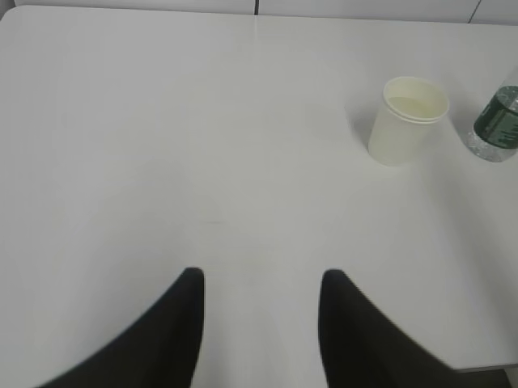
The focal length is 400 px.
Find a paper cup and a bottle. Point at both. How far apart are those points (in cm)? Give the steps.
Paper cup: pixel (406, 120), depth ≈ 41.1 cm
Bottle: pixel (498, 124), depth ≈ 46.2 cm
Difference across the image ≈ 12.4 cm
Depth difference = 46.2 - 41.1 = 5.1 cm
Straight-line distance = √(difference across the image² + depth difference²) = √(12.4² + 5.1²) = 13.4 cm
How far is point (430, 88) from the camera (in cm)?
44.4
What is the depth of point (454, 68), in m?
0.62
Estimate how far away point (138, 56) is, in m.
0.56
